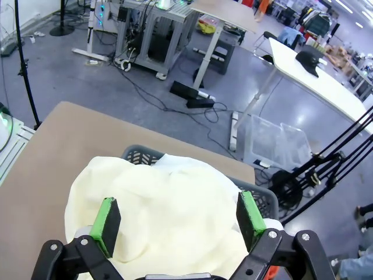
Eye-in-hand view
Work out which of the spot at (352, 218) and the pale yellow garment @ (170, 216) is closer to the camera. the pale yellow garment @ (170, 216)
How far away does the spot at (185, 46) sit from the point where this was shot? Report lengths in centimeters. 260 centimeters
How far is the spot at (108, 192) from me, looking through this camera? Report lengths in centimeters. 19 centimeters
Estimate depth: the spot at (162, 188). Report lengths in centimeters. 22 centimeters
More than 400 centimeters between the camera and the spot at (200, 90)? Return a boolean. false
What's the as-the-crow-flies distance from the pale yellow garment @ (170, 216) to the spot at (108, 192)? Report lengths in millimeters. 67 millimeters
